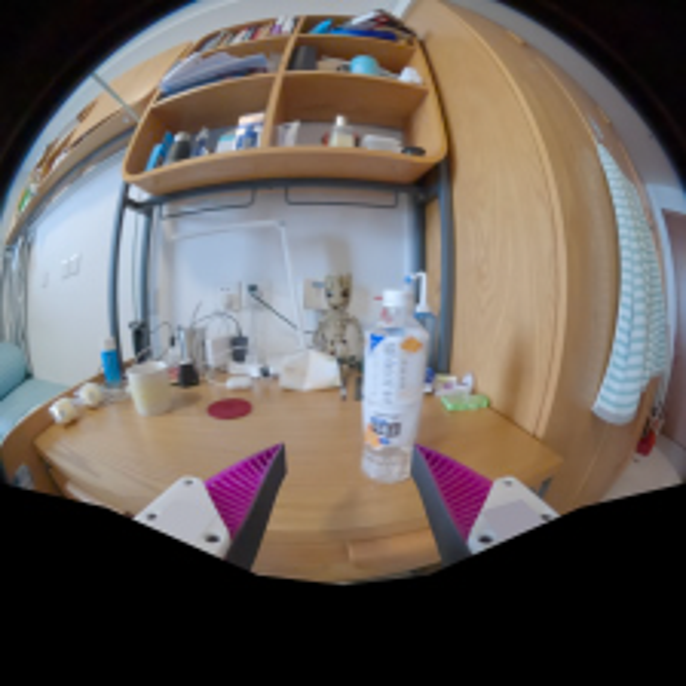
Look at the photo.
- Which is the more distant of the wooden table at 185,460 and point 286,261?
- Point 286,261
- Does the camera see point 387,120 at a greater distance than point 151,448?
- Yes
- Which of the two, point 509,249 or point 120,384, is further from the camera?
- Point 120,384
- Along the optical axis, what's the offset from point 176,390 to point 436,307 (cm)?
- 13.9 centimeters
